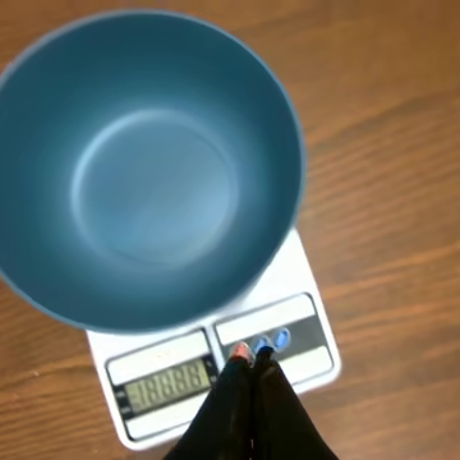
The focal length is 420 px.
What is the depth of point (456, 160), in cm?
32.1
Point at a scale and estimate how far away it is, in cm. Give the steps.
Position in the image: (298, 284)
Endpoints: (101, 382), (322, 303)
Size in pixels = √((322 − 101)² + (382 − 303)²) = 235 px
Physical size ≈ 15.2 cm
Distance from the camera = focal length × physical size / size in pixels = 420 × 15.2 / 235 = 27.2 cm
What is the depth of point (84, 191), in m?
0.261
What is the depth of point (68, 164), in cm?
25.6
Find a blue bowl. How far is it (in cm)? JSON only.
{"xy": [136, 166], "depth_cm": 26.7}
